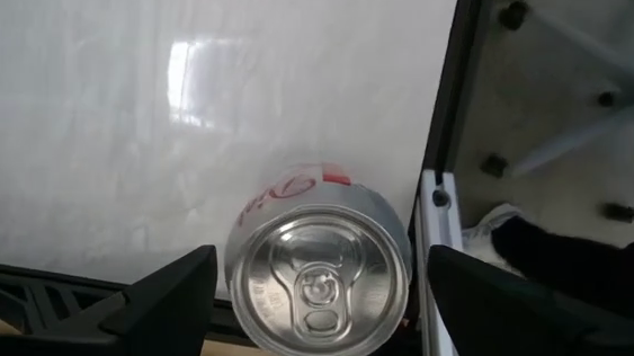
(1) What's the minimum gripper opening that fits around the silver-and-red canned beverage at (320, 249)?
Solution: 6.1 cm
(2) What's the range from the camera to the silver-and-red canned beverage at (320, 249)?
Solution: 11.1 cm
